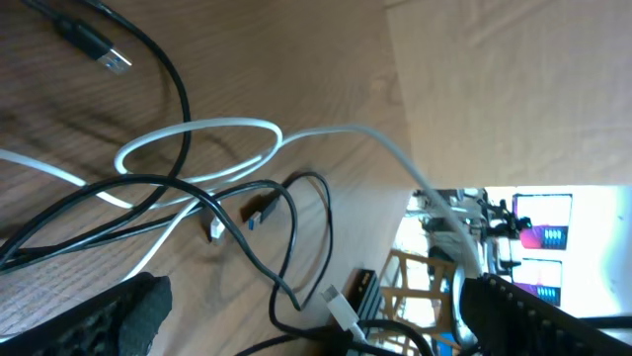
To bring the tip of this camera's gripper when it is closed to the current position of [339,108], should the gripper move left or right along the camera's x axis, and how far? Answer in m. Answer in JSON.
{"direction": "right", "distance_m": 0.030}

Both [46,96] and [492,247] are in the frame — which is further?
[492,247]

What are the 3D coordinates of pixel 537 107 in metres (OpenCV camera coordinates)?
(0.404, -0.130, 0.584)

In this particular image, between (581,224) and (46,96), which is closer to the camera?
(46,96)

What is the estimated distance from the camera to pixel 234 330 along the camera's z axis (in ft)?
0.855

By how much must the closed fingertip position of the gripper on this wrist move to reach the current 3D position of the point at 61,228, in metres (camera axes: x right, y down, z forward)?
(-0.129, -0.008, 0.066)

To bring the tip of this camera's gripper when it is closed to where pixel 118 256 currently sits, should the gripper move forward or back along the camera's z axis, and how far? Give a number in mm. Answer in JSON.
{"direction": "forward", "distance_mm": 89}

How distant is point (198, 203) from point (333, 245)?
220mm

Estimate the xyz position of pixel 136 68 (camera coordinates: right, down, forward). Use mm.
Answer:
(-112, -68, 197)

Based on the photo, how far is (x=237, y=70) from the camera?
27.2 cm

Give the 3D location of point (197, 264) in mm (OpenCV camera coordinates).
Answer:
(-87, 62, 231)

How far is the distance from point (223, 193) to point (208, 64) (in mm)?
100

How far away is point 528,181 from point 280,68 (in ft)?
1.949

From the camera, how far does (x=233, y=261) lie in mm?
263

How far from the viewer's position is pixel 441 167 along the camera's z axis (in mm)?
727

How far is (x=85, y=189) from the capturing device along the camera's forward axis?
16.5 cm

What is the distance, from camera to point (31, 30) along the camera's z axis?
153 millimetres

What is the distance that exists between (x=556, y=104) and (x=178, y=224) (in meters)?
0.650

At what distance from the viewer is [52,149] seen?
6.25 inches

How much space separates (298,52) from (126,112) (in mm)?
214

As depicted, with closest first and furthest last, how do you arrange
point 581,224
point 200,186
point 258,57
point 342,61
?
point 200,186, point 258,57, point 342,61, point 581,224

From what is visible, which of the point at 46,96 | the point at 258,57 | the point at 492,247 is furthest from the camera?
the point at 492,247

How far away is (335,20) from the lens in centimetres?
43.6

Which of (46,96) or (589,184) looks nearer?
(46,96)

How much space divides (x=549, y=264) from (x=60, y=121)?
335.9cm

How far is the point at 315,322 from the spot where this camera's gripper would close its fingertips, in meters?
0.303

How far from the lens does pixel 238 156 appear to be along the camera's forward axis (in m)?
0.271
